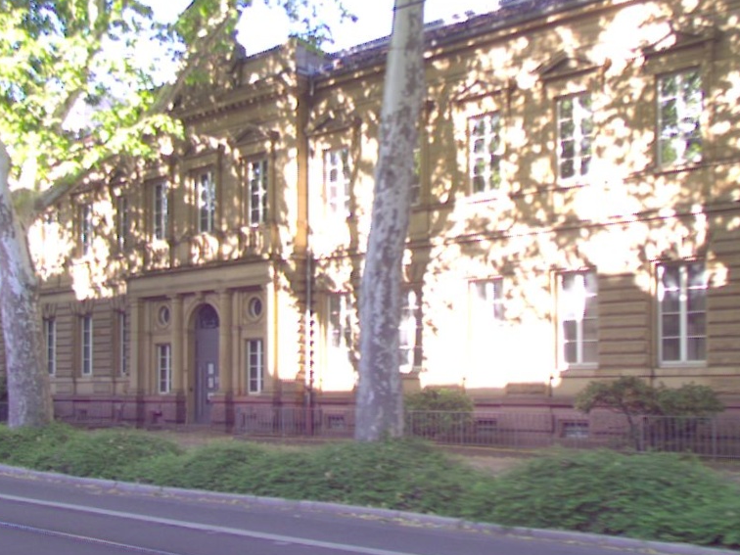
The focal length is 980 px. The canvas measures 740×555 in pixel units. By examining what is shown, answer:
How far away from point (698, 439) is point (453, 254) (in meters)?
7.69

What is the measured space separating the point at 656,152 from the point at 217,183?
13.8 m

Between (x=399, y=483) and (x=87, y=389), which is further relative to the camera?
(x=87, y=389)

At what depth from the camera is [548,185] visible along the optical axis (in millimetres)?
24118

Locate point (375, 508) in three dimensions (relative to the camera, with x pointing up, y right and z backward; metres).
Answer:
(-2.78, 0.06, -11.92)

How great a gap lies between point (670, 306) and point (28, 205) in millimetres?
15193

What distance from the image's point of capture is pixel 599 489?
408 inches

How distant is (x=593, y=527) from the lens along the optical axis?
1031 cm

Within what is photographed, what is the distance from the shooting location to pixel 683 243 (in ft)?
71.9

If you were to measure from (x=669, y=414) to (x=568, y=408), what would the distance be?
4049 mm

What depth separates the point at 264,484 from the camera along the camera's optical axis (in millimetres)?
13320

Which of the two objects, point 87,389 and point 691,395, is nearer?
point 691,395

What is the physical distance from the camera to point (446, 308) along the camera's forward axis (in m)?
25.7

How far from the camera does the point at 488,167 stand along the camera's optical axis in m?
25.6

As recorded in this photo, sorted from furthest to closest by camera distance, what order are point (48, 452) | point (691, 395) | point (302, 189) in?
1. point (302, 189)
2. point (691, 395)
3. point (48, 452)

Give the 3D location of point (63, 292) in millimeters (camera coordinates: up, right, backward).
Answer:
(-520, -11745, -36712)

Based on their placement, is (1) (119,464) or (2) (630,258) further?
(2) (630,258)

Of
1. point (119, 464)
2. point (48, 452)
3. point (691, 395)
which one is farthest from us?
point (691, 395)

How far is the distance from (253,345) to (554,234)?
1072 cm

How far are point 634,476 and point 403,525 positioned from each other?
2582 mm

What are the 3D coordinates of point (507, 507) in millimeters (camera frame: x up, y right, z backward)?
(-2465, 1504, -10722)

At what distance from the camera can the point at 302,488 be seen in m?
12.8

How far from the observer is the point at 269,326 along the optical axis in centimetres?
2855
